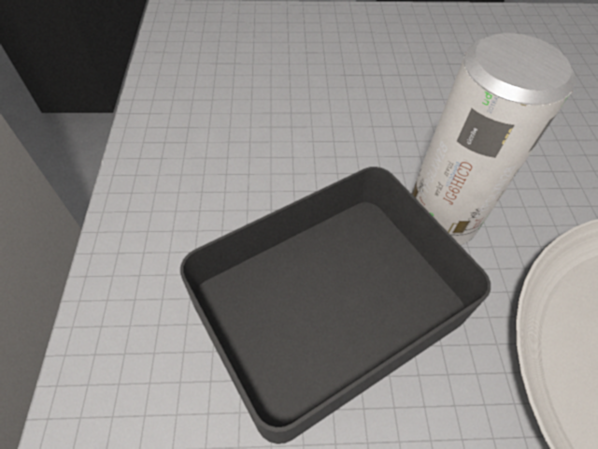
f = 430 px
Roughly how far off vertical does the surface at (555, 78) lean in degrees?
90 degrees
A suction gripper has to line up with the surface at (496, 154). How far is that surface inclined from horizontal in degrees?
90 degrees
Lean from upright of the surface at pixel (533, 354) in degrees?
57 degrees
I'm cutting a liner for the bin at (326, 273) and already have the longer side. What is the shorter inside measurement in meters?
0.11 metres
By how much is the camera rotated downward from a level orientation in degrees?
56 degrees
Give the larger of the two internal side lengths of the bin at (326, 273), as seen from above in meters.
0.15 metres
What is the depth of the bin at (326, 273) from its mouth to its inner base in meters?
0.04 metres
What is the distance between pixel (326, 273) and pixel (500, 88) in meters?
0.15 metres
